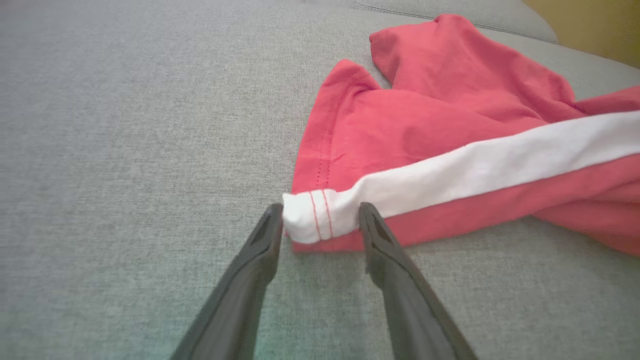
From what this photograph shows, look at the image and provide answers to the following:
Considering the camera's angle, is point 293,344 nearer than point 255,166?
Yes

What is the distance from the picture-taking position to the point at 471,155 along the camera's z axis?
0.11 metres

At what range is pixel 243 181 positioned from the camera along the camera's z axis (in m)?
0.12

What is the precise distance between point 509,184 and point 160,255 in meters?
0.16

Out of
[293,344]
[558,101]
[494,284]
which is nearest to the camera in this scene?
[293,344]

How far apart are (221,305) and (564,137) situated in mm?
155

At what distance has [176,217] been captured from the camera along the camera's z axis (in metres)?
0.11

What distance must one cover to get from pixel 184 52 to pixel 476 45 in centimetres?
22.5

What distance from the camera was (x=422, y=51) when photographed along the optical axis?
0.16 m

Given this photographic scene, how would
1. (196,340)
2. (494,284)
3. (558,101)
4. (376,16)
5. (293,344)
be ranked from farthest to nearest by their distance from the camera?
1. (376,16)
2. (558,101)
3. (494,284)
4. (293,344)
5. (196,340)

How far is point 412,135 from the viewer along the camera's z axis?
0.411 ft

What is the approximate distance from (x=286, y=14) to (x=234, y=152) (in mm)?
201

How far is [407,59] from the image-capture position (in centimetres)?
15.8

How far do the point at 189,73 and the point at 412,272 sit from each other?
0.610 ft

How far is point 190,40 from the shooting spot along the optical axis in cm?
19.6

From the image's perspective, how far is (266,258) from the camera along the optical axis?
0.08 meters

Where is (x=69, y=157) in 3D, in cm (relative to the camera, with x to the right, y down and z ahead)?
(-13.0, -1.7, 12.1)

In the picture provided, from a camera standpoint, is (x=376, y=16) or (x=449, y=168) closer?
(x=449, y=168)

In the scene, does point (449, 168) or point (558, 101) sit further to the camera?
point (558, 101)

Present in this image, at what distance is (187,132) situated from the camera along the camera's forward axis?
0.451 ft

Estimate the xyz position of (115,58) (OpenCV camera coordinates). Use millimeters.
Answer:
(-151, -97, 172)

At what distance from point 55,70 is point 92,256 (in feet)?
0.51

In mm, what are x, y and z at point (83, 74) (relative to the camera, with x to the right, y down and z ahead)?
(-162, -80, 159)
